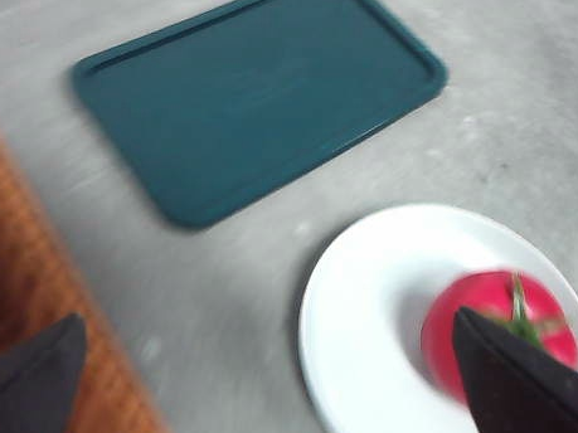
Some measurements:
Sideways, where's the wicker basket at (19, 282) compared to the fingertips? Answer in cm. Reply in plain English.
The off-center distance of the wicker basket at (19, 282) from the gripper centerline is 13.8 cm left.
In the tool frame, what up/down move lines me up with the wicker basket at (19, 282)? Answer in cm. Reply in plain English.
The up/down offset of the wicker basket at (19, 282) from the tool axis, in the tool frame, is 8.6 cm down.
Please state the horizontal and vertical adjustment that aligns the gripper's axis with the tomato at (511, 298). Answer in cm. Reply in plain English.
To line the gripper up with the tomato at (511, 298) in its own frame, it should move 13.0 cm right and 9.5 cm down.
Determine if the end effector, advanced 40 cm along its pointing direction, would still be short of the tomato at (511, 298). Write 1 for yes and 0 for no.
0
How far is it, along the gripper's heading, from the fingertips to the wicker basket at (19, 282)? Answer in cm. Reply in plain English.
The forward distance from the fingertips along the gripper's pointing direction to the wicker basket at (19, 282) is 16.9 cm.
